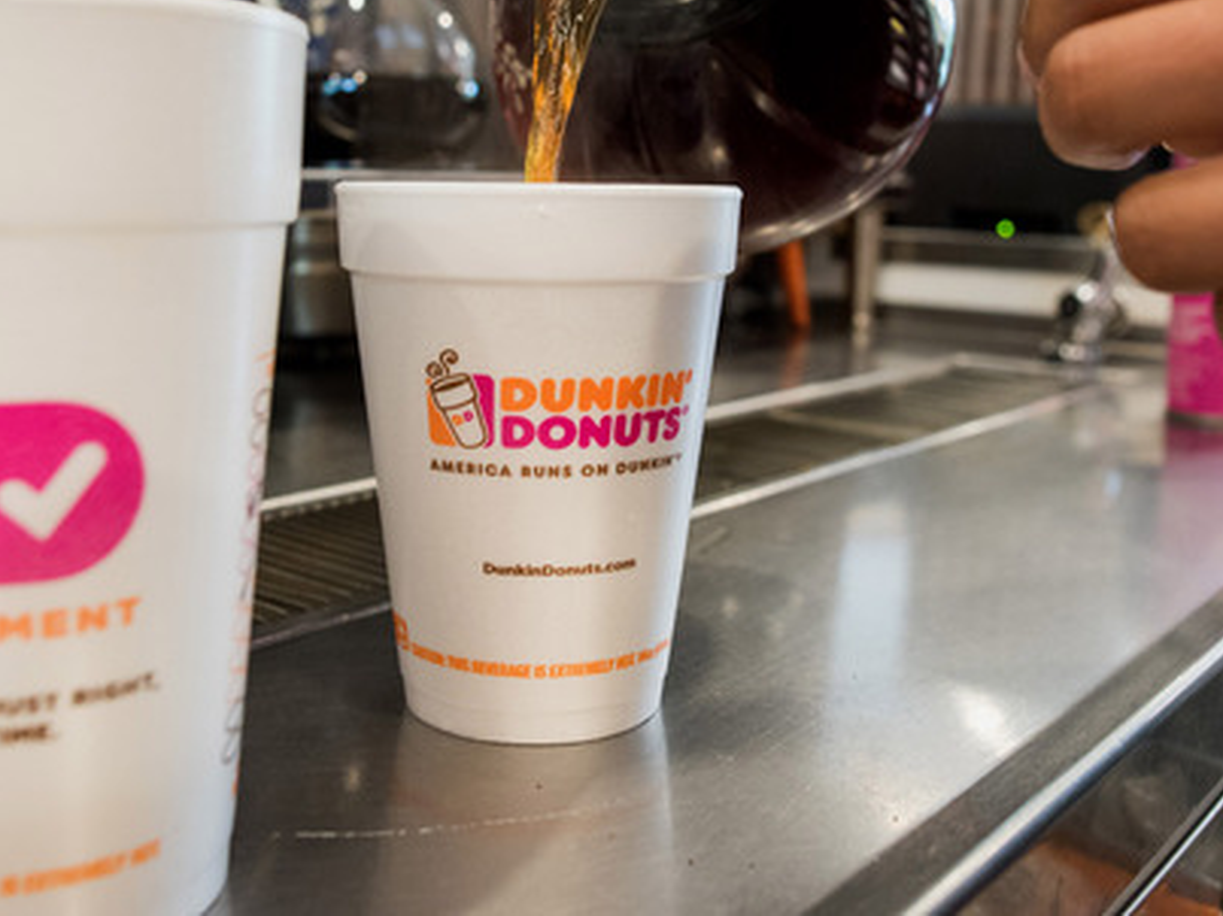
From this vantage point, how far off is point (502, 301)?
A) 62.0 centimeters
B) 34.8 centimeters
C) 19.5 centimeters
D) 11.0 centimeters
B
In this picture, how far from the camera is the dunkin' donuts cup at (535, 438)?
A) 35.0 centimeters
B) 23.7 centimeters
A
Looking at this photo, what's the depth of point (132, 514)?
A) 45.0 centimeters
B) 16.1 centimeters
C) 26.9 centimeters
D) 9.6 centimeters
C
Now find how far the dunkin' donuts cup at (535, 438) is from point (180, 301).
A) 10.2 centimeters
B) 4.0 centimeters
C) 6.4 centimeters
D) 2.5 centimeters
A
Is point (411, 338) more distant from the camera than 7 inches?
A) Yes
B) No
A
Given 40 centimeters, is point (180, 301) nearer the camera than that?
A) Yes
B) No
A
